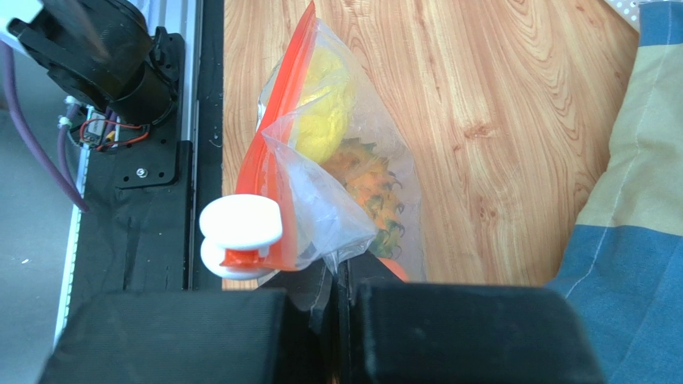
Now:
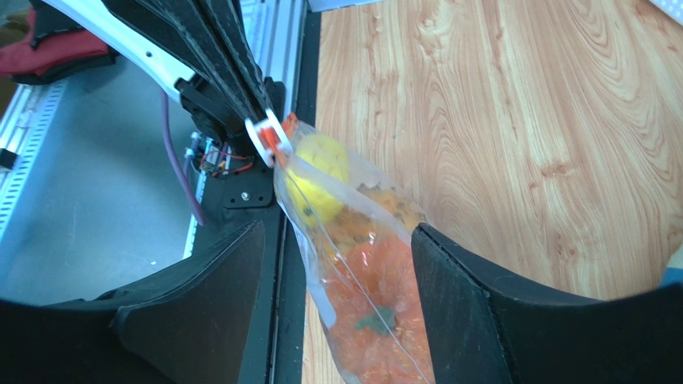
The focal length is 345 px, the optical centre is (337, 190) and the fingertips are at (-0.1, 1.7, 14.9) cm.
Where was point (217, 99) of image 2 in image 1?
[78, 50]
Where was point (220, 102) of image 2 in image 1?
[83, 53]
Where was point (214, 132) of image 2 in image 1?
[85, 94]
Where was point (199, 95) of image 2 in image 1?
[52, 45]
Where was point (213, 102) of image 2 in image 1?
[74, 54]
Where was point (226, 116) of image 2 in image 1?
[95, 73]
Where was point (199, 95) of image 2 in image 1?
[52, 44]
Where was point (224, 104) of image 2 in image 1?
[90, 57]
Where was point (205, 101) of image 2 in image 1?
[61, 52]
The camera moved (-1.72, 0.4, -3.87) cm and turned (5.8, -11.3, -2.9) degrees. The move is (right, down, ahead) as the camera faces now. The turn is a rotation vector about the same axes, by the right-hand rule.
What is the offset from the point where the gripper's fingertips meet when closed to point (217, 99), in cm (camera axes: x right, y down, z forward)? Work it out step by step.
Match in image 1: (78, 50)
Lens distortion: small
Without the rotation = (78, 50) rotated by (-5.8, 11.3, 2.9) degrees = (183, 93)
Parallax in x = 183 - 217 = -34 px
Pixels from centre = 183 - 337 = -154 px
Depth = (focal length * move right - pixels from centre * move ahead) / parallax = (345 * (-1.72) - (-154) * (-3.87)) / (-34) = (-593.4 - 595.98) / (-34) = -1189.38 / (-34) = 35.0 cm
Right of the camera = (x - centre x) * depth / focal length = (217 - 337) * 35.0 / 345 = -12.2 cm
Down from the camera = (y - centre y) * depth / focal length = (99 - 190) * 35.0 / 345 = -9.2 cm
Offset = (right, down, depth) - fingertips = (-12.2, -9.2, 35.0) - (-0.1, 1.7, 14.9) = (-12.1, -10.9, 20.1) cm
Would closing now pinch that exact spot? no
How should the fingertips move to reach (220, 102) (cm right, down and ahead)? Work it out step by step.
Match in image 1: (83, 53)
Lens distortion: small, but the parallax is too slight for a reliable depth
Depth by eye ≈ 35.7 cm
Right of the camera = (x - centre x) * depth / focal length = (220 - 337) * 35.7 / 345 = -12.1 cm
Down from the camera = (y - centre y) * depth / focal length = (102 - 190) * 35.7 / 345 = -9.1 cm
Offset = (right, down, depth) - fingertips = (-12.1, -9.1, 35.7) - (-0.1, 1.7, 14.9) = (-12.0, -10.8, 20.8) cm
Would closing now pinch that exact spot? no
